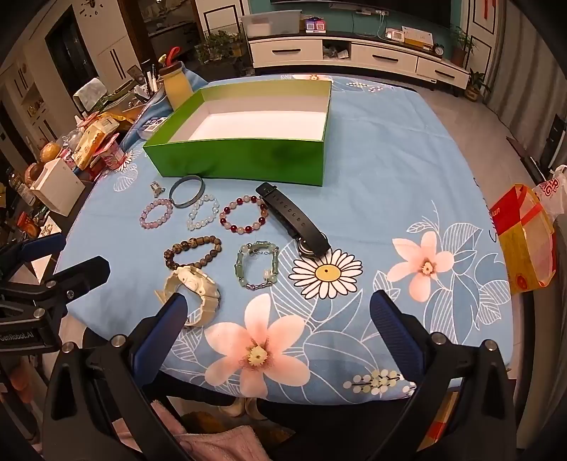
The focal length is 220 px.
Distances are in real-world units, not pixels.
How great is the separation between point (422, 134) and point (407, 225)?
0.779ft

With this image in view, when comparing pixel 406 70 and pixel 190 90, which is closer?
pixel 190 90

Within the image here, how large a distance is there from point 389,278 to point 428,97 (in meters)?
2.02

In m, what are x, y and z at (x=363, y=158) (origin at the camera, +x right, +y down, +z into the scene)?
(0.128, -0.111, 0.305)

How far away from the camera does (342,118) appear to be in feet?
1.21

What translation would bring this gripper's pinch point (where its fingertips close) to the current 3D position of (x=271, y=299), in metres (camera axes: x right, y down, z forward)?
(-0.010, 0.033, 0.087)

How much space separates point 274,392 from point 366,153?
34.2 cm

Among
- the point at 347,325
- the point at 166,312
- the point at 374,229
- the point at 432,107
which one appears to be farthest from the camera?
the point at 432,107

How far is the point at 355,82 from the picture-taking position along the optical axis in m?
0.46

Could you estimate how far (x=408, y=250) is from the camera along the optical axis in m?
0.22

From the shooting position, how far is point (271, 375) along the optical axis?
175 millimetres

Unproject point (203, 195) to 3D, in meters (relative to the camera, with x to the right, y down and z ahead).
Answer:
(-0.111, -0.052, 0.302)

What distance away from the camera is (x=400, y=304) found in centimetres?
19.4

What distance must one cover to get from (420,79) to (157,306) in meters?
2.33

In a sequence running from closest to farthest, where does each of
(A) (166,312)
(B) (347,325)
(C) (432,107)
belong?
(A) (166,312)
(B) (347,325)
(C) (432,107)

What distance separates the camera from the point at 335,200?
27.0 cm

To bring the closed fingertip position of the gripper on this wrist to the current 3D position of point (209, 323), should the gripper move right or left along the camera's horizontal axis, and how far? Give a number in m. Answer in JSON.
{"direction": "left", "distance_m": 0.075}

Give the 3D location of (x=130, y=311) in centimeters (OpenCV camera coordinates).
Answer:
(-19.3, 10.3, 21.9)

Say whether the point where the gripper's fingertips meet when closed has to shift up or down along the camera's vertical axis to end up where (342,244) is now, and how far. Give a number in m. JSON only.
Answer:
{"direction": "up", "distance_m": 0.022}

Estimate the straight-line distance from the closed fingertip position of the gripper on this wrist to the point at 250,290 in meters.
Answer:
0.10

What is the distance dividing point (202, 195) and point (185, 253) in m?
0.09

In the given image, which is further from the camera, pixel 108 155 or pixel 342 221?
pixel 108 155

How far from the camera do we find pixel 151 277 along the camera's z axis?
0.24 metres

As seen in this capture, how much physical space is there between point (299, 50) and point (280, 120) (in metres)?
1.60

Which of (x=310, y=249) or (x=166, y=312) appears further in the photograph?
(x=310, y=249)

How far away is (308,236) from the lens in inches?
8.63

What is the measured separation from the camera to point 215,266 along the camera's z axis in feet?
0.79
